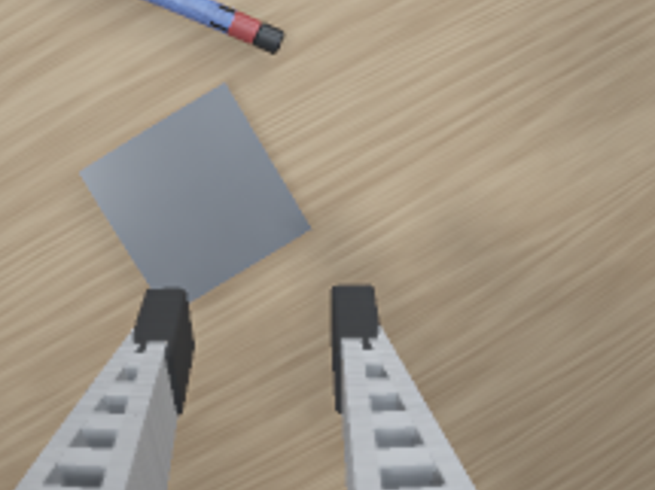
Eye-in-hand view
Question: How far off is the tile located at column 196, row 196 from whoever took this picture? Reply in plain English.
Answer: 22.3 cm, roughly.

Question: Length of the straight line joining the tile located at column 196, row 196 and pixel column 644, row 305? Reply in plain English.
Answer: Best guess: 19.2 cm.

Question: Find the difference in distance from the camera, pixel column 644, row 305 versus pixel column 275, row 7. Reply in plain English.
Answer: My estimate is 4.6 cm.

